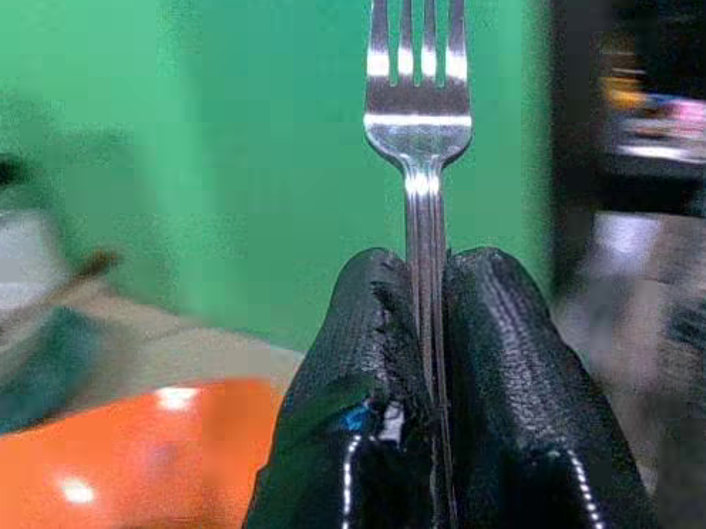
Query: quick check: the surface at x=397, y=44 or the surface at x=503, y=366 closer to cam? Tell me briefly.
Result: The surface at x=503, y=366, it seems.
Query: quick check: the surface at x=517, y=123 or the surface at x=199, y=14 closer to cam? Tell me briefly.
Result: The surface at x=517, y=123, it seems.
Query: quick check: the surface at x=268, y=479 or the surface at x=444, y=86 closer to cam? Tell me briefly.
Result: The surface at x=268, y=479, it seems.
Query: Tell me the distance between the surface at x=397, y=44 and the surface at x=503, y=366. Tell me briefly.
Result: Roughly 3.3 inches in a straight line.
